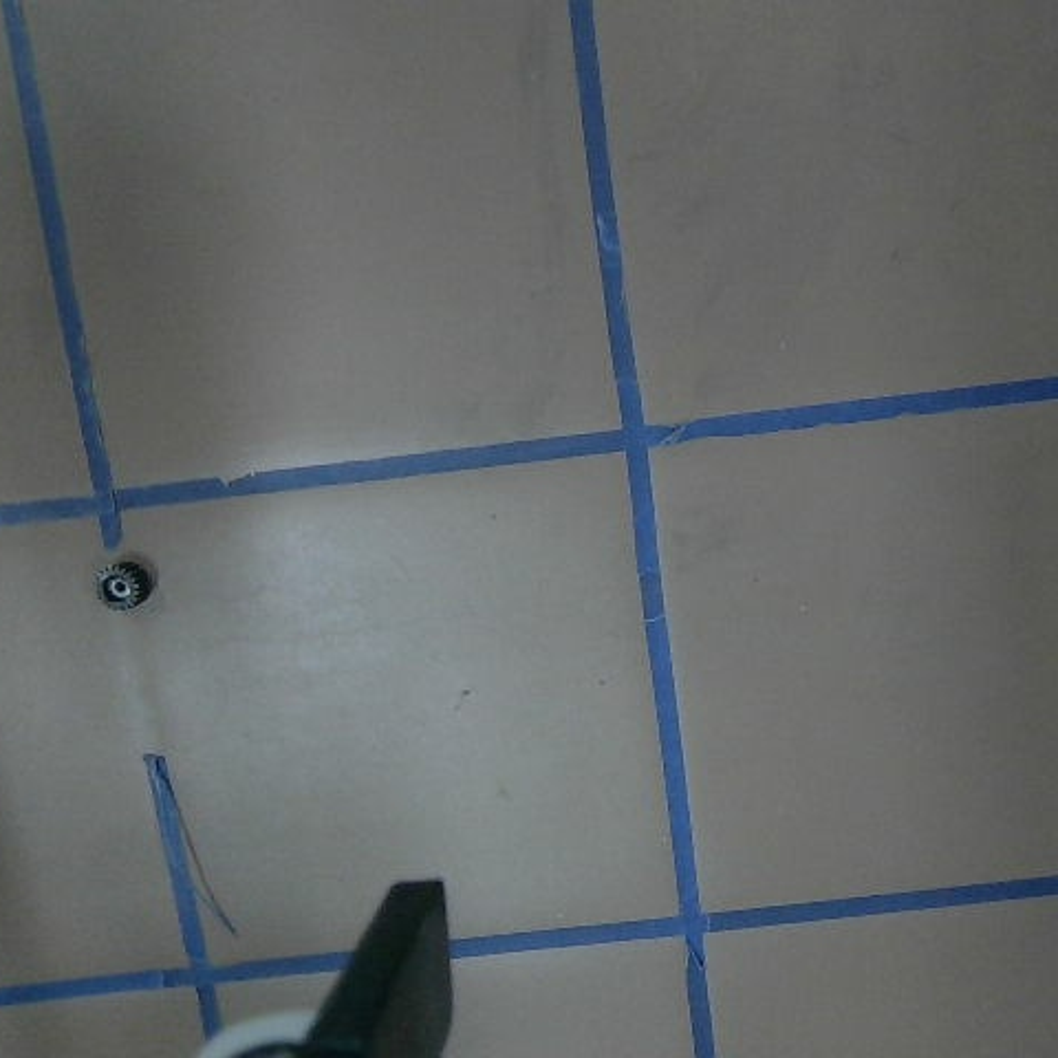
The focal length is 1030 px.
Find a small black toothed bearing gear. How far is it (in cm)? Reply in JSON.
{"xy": [126, 583], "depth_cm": 47.3}
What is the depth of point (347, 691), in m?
0.484
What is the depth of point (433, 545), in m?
0.472
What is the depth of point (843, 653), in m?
0.480
